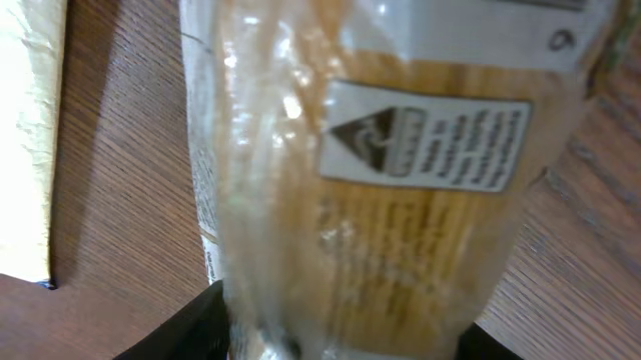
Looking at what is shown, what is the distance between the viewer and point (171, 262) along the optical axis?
4.66 inches

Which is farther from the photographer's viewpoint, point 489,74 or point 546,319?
point 546,319

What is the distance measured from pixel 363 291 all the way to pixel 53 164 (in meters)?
0.109

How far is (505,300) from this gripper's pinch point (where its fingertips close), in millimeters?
66

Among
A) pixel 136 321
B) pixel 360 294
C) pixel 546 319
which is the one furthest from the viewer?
pixel 136 321

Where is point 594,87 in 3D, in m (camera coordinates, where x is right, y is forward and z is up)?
(0.068, 0.080, 0.023)

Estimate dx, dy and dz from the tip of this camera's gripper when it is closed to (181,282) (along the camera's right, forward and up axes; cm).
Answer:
(-5.1, 2.7, -0.4)

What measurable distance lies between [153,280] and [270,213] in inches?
3.30

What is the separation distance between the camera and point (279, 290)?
0.065 m

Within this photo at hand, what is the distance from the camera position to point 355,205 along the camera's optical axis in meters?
0.063

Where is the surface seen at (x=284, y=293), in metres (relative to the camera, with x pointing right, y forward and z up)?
(-0.007, 0.065, -0.023)

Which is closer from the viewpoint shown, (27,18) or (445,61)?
(445,61)

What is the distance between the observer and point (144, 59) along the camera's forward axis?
0.091m

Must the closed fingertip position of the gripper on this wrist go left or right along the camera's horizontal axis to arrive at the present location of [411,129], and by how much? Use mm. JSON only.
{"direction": "right", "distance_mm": 19}

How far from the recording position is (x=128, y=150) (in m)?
0.102

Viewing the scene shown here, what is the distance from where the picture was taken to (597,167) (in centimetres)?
9.0

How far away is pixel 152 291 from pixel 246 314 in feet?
0.244

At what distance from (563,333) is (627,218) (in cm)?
4.7

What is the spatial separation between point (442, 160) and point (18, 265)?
6.15 inches

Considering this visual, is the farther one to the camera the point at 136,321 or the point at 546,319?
the point at 136,321

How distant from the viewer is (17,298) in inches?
5.31

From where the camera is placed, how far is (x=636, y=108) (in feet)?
0.271

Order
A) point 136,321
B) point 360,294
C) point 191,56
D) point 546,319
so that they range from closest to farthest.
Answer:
point 360,294 < point 191,56 < point 546,319 < point 136,321

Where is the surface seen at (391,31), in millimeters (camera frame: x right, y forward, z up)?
(15, 65, 30)

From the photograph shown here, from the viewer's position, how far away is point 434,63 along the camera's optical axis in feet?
0.214

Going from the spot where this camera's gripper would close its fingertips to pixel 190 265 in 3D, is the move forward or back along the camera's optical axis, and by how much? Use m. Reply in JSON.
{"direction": "forward", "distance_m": 0.023}

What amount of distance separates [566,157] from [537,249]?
0.031m
